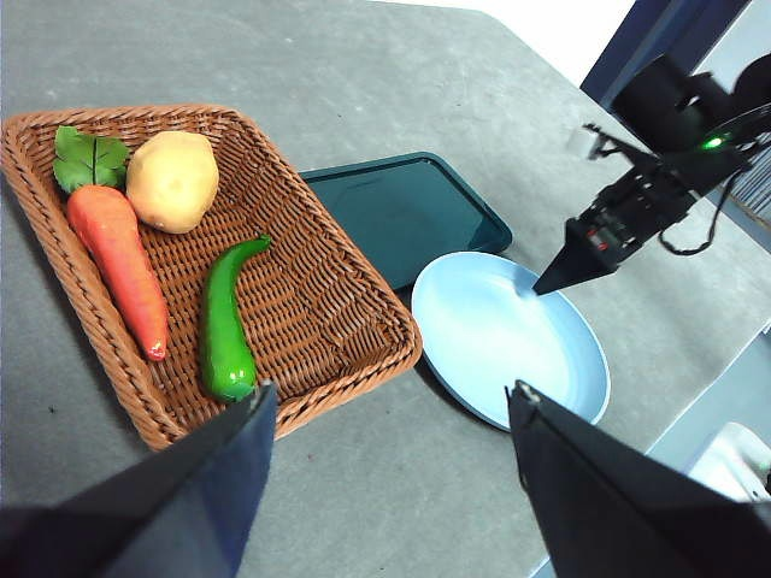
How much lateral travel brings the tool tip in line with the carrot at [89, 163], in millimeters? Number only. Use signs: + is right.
-214
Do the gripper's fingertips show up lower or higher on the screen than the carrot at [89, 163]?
lower
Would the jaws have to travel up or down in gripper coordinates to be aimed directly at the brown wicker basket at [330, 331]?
down
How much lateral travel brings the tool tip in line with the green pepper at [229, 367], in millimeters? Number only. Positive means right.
-101
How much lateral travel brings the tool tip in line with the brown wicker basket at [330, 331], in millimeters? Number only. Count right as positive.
-49
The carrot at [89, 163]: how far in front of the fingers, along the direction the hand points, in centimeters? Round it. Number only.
28
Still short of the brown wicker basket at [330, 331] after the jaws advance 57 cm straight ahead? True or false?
false
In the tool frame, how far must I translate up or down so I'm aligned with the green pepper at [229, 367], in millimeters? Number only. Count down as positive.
91
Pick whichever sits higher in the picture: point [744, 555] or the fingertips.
the fingertips
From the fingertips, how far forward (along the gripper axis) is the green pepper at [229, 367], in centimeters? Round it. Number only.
18
